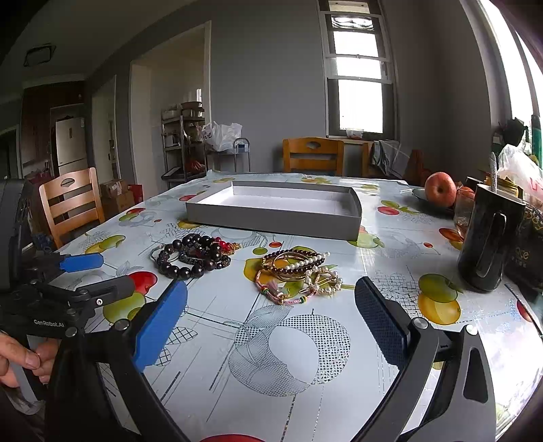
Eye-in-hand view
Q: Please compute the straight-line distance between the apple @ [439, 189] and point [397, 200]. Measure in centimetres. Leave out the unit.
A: 13.0
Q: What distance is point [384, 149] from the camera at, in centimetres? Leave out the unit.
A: 108.8
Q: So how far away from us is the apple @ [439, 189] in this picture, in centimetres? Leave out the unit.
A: 36.1
